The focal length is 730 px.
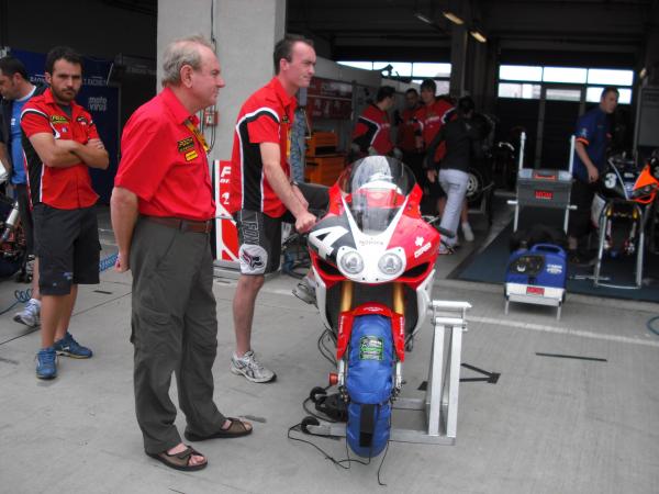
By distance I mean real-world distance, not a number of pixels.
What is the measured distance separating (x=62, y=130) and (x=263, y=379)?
1898 millimetres

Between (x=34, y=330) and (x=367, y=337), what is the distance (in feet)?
9.49

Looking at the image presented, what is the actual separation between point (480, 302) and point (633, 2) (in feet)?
44.7

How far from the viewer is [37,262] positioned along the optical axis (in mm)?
4773

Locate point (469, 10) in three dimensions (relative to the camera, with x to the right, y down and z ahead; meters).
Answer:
(3.24, -5.47, 16.98)

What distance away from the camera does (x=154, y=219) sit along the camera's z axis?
10.3 feet

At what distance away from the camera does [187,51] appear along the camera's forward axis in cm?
310

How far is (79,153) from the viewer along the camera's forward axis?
4.30m

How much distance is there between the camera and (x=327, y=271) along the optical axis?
3.51 meters

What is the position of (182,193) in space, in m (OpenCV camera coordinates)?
(-0.63, -0.23, 3.17)

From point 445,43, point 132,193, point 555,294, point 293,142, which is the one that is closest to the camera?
point 132,193

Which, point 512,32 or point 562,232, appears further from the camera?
point 512,32

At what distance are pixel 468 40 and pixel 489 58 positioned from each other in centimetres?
356

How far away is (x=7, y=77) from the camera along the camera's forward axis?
511cm

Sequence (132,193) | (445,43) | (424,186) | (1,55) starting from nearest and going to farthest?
(132,193) → (1,55) → (424,186) → (445,43)

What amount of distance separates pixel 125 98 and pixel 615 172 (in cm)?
749

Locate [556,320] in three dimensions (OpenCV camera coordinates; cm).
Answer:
(182, 59, 591)

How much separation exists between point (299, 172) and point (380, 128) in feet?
8.68

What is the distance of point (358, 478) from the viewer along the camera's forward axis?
10.8 ft

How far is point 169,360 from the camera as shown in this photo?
319cm

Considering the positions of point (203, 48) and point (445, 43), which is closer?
point (203, 48)

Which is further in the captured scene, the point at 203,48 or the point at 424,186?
the point at 424,186

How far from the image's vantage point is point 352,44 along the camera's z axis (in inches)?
990
